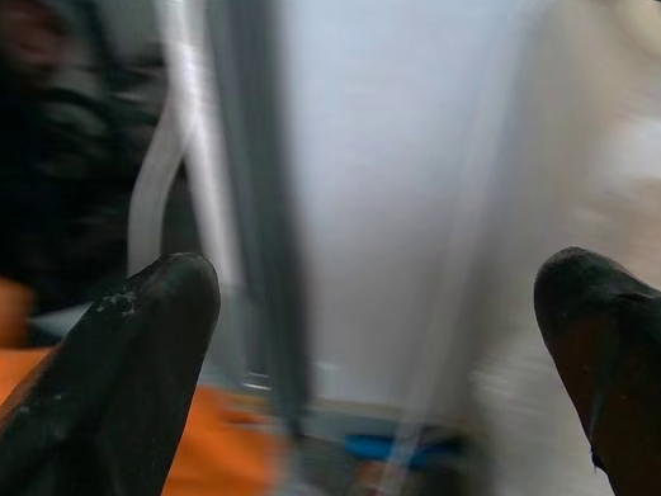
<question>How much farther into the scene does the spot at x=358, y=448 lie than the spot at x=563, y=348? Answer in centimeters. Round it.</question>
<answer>About 79 cm.</answer>
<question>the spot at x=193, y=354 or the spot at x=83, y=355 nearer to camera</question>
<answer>The spot at x=83, y=355.</answer>
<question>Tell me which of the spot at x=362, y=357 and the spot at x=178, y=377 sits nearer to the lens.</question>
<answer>The spot at x=178, y=377.</answer>
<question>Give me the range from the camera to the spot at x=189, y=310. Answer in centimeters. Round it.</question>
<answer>About 9 cm.</answer>
